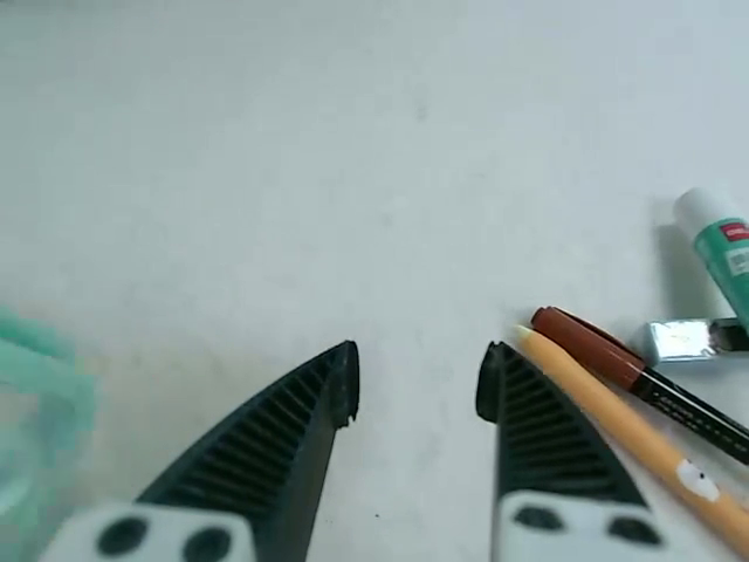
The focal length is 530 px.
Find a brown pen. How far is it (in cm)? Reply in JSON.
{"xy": [603, 350], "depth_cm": 18.8}
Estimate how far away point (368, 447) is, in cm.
20.3
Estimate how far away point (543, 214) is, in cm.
24.7
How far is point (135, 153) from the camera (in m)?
0.28
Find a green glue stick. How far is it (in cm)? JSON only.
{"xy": [721, 247], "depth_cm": 18.5}
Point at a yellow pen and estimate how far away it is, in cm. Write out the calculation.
Location: (619, 427)
Edge pixels: (626, 450), (650, 424)
Apparent span = √((650 − 626)² + (450 − 424)²) = 35 px
True span ≈ 1.2 cm
Distance from the camera = focal length × true span ÷ apparent span = 530 × 1.2 ÷ 35 = 18.2 cm
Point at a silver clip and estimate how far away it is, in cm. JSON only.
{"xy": [685, 341], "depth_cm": 18.6}
